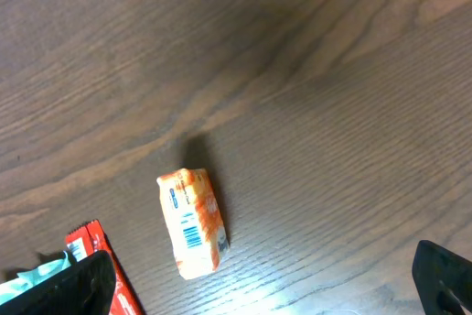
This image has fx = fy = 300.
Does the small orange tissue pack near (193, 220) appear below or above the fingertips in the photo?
The small orange tissue pack near (193, 220) appears above the fingertips in the photo.

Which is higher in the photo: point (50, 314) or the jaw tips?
In the photo, the jaw tips appear higher than point (50, 314).

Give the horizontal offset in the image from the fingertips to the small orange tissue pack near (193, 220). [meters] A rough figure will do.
For the small orange tissue pack near (193, 220): 0.04 m to the left.

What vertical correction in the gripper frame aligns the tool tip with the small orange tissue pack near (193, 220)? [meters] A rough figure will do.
The gripper's vertical error to the small orange tissue pack near (193, 220), expressed in its own frame, is 0.05 m down.

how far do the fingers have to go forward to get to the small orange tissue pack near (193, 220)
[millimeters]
97 mm ahead.

